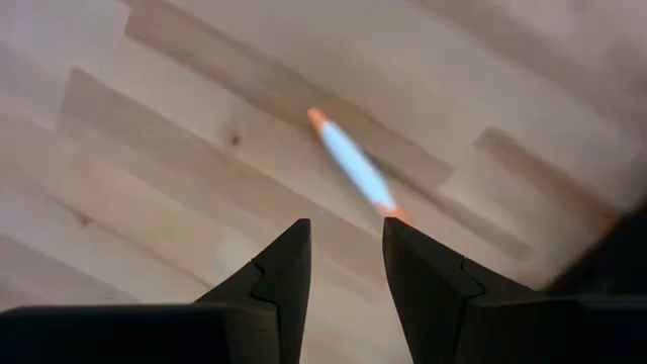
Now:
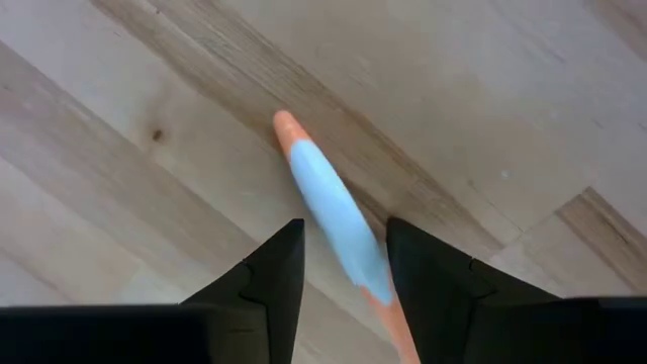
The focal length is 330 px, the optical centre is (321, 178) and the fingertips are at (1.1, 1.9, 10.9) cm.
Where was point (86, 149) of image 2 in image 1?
[187, 158]
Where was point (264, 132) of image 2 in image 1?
[304, 127]
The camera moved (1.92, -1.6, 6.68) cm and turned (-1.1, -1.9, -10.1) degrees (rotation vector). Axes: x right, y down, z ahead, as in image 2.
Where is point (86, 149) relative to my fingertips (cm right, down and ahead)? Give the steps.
In image 1: (187, 158)
Lens distortion: small
With the camera's turn undone = (187, 158) rotated by (1.1, 1.9, 10.1) degrees = (205, 130)
Parallax in x = 205 − 86 = 119 px
Pixels from centre = 205 − 321 = -116 px
Depth = (focal length × move right − pixels from centre × move ahead) / parallax = (330 × 1.92 − (-116) × 6.68) / 119 = (633.6 − (-774.88)) / 119 = 1408.48 / 119 = 11.8 cm
Right of the camera = (x − centre x) × depth / focal length = (86 − 321) × 11.8 / 330 = -8.4 cm
Down from the camera = (y − centre y) × depth / focal length = (149 − 178) × 11.8 / 330 = -1.0 cm
Offset = (right, down, depth) − fingertips = (-8.4, -1.0, 11.8) − (1.1, 1.9, 10.9) = (-9.5, -2.9, 0.9) cm
Is that point where the fingertips would close? no
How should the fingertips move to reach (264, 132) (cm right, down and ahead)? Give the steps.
In image 1: (304, 127)
Lens distortion: small
With the camera's turn undone = (304, 127) rotated by (1.1, 1.9, 10.1) degrees = (325, 119)
Parallax in x = 325 − 264 = 61 px
Pixels from centre = 325 − 321 = 4 px
Depth = (focal length × move right − pixels from centre × move ahead) / parallax = (330 × 1.92 − 4 × 6.68) / 61 = (633.6 − 26.72) / 61 = 606.88 / 61 = 9.9 cm
Right of the camera = (x − centre x) × depth / focal length = (264 − 321) × 9.9 / 330 = -1.7 cm
Down from the camera = (y − centre y) × depth / focal length = (132 − 178) × 9.9 / 330 = -1.4 cm
Offset = (right, down, depth) − fingertips = (-1.7, -1.4, 9.9) − (1.1, 1.9, 10.9) = (-2.8, -3.3, -1.0) cm
Is that point where the fingertips would close? no
